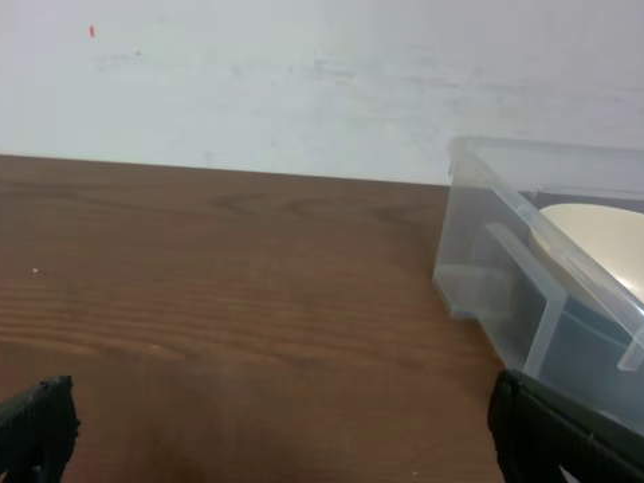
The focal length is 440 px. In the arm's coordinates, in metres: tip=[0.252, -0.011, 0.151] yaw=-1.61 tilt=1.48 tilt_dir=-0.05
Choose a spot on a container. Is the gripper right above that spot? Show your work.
Container: at (603, 350)
Where the gripper would land: below the image
Gap right in the image ≈ 0.182 m
Gap up in the image ≈ 0.099 m
Image right, in the arm's axes = (cos(yaw), sin(yaw)) = (cos(-1.61), sin(-1.61)) = (-0.039, -0.999)
Image up, in the arm's axes = (-sin(yaw), cos(yaw)) = (0.999, -0.039)
Move = gap right * image right + gap up * image up = 0.182 * (-0.039, -0.999) + 0.099 * (0.999, -0.039) = (0.092, -0.186) m
Target = tip + move = (0.252, -0.011) + (0.092, -0.186) = (0.344, -0.197) m
Length of the move = sqrt(0.092^2 + (-0.186)^2) = 0.208 m
Lined up (within 0.02 m)? 0.208 >= 0.02, so no
